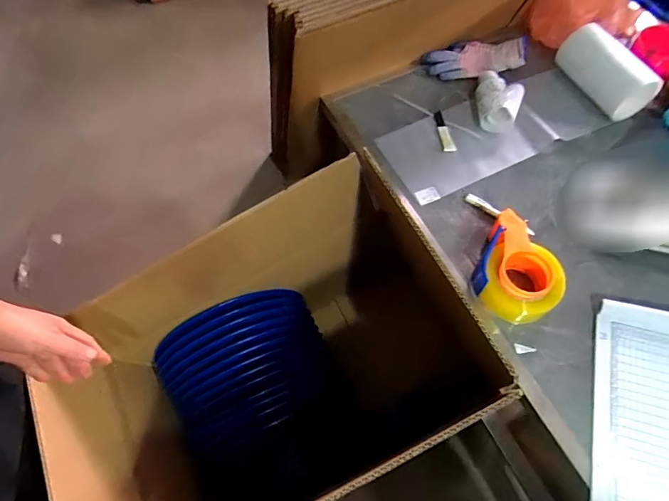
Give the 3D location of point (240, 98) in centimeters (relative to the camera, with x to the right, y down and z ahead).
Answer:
(-40.1, -65.1, 189.4)

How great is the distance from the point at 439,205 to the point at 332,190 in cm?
23.9

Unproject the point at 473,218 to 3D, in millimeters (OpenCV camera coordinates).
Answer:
(250, -58, 794)

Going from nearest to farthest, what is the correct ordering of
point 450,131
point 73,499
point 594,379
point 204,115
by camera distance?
1. point 73,499
2. point 594,379
3. point 450,131
4. point 204,115

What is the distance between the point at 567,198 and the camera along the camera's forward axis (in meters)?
0.793

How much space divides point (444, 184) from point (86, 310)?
0.637 metres

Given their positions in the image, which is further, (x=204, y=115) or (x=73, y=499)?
(x=204, y=115)

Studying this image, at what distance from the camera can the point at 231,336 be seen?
80.1cm

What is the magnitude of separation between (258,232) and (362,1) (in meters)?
0.437

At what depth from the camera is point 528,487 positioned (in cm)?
90.9

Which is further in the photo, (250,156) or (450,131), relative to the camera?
(250,156)

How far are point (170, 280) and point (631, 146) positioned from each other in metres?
0.860

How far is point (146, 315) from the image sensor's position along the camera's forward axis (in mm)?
724

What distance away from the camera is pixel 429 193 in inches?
32.04

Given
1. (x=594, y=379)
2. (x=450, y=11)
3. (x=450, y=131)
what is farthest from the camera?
(x=450, y=131)

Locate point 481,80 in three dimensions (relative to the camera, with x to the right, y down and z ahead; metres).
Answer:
(0.297, -0.345, 0.894)

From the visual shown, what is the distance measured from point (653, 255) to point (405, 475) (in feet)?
2.093

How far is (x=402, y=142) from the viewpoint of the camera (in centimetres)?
88.0

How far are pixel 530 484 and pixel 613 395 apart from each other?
1.250 feet

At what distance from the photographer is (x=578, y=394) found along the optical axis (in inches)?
25.40

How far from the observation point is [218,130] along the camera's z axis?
6.659 ft

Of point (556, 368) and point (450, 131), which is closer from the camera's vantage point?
point (556, 368)

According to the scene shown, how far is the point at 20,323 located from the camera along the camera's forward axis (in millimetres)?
446
